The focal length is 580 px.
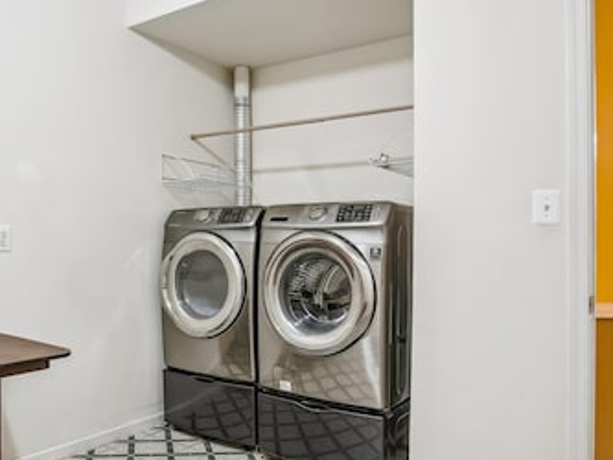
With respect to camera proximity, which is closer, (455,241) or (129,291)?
(455,241)

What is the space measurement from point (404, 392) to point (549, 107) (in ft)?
4.23

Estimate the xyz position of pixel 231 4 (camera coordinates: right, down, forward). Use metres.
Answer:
(-0.37, -1.08, 2.77)

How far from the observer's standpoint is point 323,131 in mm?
3580

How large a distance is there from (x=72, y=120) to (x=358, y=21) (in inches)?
60.5

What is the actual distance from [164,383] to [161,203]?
1002 mm

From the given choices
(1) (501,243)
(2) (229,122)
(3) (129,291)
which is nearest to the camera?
(1) (501,243)

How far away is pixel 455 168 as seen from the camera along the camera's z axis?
2.15m

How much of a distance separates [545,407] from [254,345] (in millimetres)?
1241

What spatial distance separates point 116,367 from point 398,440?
1413 mm

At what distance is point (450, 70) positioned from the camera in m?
2.17

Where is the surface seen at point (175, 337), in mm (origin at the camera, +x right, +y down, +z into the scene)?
(-700, 575, 2991)

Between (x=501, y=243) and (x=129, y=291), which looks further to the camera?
(x=129, y=291)

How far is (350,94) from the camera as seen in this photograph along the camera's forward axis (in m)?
3.52

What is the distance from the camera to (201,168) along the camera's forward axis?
348cm

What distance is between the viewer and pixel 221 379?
9.34 ft

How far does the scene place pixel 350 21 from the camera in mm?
3073

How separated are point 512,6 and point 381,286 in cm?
107

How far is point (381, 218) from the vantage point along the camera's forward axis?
240 centimetres

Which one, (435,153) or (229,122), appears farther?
(229,122)

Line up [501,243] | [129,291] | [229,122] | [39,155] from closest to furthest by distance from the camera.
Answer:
1. [501,243]
2. [39,155]
3. [129,291]
4. [229,122]

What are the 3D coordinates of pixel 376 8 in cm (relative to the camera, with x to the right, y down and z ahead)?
(32, -107, 292)

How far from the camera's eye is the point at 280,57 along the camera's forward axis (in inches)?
143
